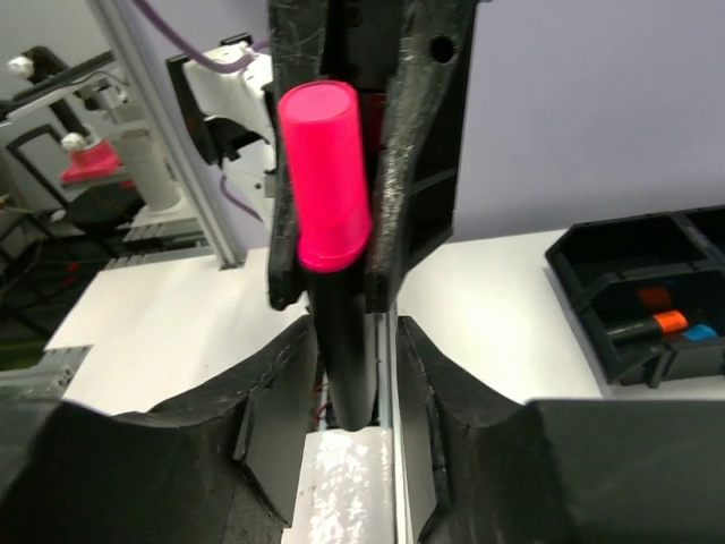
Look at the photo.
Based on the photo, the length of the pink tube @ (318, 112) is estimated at 40mm.
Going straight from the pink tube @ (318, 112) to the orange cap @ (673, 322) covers 629mm.
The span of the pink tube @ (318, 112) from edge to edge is 15mm.
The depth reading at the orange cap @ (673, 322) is 562mm.
